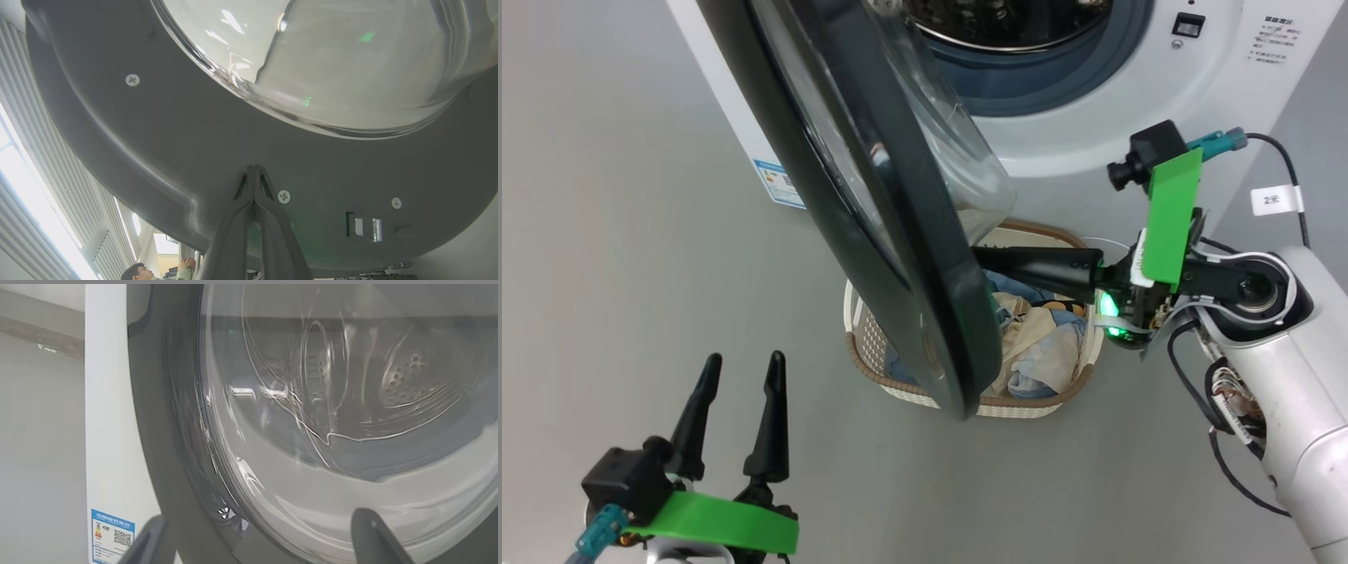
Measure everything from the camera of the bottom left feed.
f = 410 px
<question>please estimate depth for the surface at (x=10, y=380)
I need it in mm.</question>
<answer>roughly 1185 millimeters</answer>
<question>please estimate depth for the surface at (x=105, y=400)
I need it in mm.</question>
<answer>roughly 506 millimeters</answer>
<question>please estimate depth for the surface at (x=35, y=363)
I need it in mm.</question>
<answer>roughly 1316 millimeters</answer>
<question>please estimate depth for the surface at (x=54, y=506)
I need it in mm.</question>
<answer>roughly 774 millimeters</answer>
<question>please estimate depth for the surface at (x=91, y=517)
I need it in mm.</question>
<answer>roughly 589 millimeters</answer>
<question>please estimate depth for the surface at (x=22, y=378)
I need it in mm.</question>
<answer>roughly 1211 millimeters</answer>
